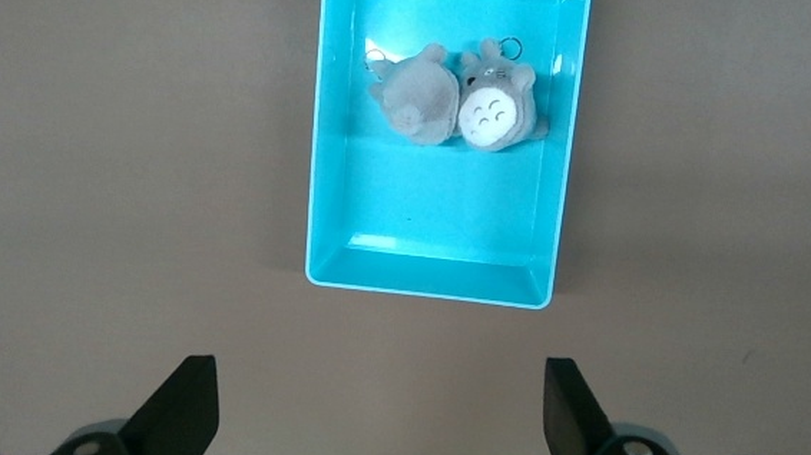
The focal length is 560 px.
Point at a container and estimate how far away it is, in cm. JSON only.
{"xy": [442, 212], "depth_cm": 63.1}
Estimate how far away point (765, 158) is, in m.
0.593
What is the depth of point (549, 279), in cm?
53.2
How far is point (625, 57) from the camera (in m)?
0.589
